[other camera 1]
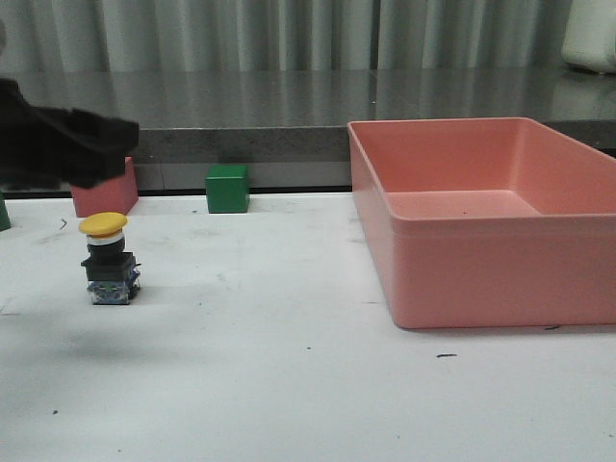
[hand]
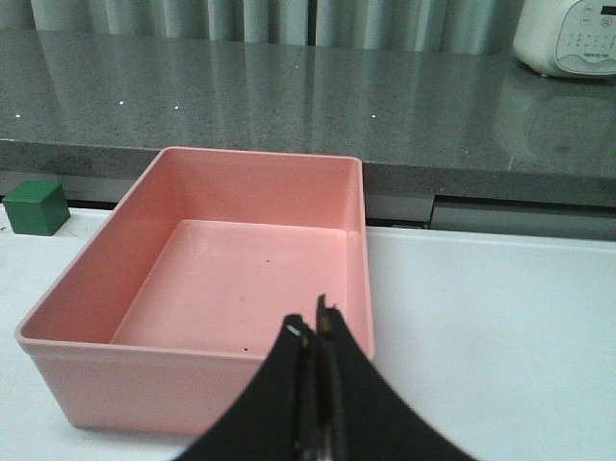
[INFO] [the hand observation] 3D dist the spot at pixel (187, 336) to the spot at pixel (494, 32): 976 millimetres.
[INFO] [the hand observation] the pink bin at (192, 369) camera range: 314 millimetres.
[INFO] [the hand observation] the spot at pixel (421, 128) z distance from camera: 684 millimetres.
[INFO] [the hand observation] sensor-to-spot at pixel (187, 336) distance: 448 millimetres.
